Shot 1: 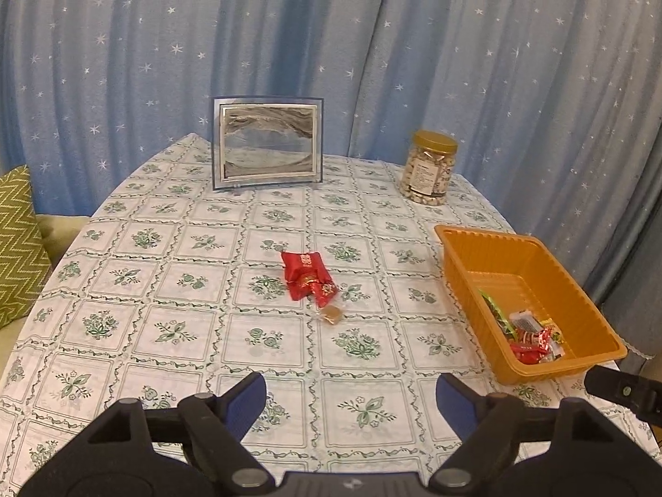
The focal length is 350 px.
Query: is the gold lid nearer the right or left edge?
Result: right
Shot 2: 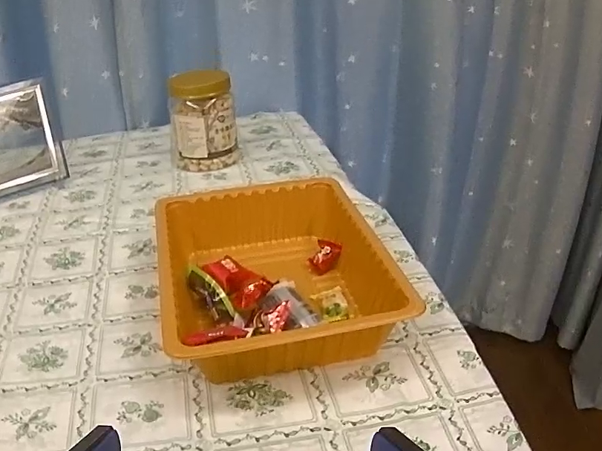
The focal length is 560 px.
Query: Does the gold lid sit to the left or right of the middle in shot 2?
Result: left
